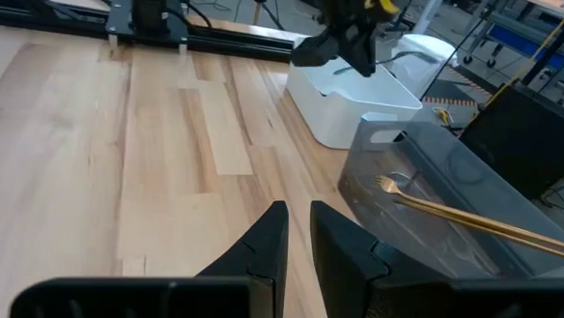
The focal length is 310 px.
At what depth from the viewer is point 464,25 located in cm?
479.1

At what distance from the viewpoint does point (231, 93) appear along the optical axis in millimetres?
470

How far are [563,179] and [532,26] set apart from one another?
2.219 meters

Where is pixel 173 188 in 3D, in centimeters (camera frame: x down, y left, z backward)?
(2.9, 10.7, -30.4)

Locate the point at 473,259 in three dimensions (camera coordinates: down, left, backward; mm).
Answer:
(110, -211, -348)

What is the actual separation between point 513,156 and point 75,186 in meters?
2.319

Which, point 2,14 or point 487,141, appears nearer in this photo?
point 2,14

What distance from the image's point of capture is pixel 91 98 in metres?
0.370

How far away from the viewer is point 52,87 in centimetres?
36.4

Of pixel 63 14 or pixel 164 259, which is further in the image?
pixel 63 14

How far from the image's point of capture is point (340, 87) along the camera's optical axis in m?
0.579

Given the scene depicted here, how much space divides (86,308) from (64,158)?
0.319m

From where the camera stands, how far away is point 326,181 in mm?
381

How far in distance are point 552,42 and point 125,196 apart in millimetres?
3330

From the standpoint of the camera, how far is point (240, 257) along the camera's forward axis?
6.6 cm

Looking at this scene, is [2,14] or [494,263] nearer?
[494,263]

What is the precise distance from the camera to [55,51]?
1.378 feet
